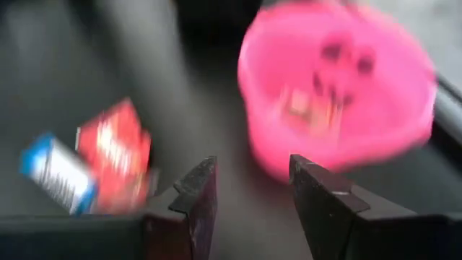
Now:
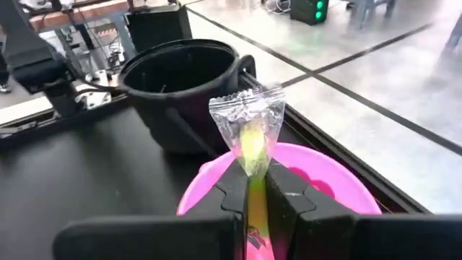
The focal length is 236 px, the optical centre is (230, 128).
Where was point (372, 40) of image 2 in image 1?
out of view
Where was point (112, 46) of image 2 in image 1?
out of view
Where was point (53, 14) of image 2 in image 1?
out of view
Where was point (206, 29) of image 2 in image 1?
out of view
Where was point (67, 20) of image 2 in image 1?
out of view
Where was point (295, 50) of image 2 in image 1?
out of view
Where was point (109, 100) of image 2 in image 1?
out of view
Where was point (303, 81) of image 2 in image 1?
out of view
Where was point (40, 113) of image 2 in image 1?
out of view
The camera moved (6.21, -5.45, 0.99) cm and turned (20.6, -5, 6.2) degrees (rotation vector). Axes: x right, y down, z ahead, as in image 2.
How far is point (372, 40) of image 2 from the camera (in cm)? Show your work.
Same point in image 1: out of view, so can't triangulate
Depth ~ 253.5 cm
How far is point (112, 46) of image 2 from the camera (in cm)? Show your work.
Same point in image 1: out of view, so can't triangulate
Depth ~ 275.7 cm
